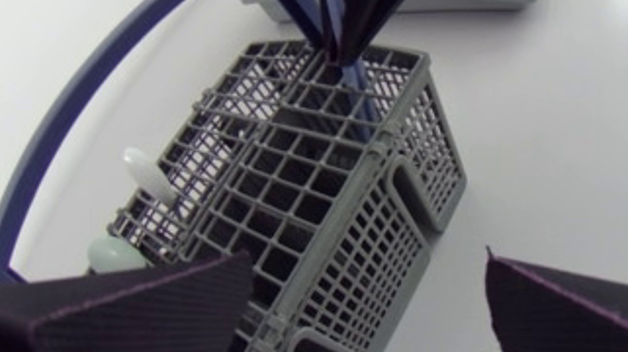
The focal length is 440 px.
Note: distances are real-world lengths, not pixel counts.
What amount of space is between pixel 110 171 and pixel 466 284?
0.473 m

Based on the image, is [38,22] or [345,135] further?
[38,22]

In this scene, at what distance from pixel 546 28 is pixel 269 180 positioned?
29.7cm

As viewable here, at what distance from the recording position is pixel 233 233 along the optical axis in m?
0.212

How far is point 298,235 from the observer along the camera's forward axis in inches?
7.84

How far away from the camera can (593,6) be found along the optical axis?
333 mm

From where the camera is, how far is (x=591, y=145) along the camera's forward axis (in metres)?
0.268

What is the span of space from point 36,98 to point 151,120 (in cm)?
19.8

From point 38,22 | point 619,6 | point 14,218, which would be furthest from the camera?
point 38,22

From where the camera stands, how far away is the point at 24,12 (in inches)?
20.27

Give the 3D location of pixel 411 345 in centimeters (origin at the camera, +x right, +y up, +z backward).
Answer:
(5.8, -10.6, -25.8)

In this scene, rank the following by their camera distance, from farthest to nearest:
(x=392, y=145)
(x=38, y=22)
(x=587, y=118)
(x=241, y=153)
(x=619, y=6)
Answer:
(x=38, y=22)
(x=619, y=6)
(x=587, y=118)
(x=241, y=153)
(x=392, y=145)

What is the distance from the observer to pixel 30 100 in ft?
1.798

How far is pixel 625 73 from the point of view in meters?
0.283

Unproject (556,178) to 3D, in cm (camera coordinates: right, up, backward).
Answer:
(16.4, -0.4, -27.0)

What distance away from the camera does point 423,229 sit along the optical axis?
0.275 metres

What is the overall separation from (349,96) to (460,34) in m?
0.223

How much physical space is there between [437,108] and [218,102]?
0.138 m

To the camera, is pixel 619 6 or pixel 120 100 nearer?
pixel 619 6

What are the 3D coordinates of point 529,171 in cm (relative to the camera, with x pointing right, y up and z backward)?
(14.9, 0.2, -28.3)

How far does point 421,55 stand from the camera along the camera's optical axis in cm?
22.3

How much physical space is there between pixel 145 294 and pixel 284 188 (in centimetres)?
14.9

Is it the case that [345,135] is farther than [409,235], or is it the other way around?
[409,235]
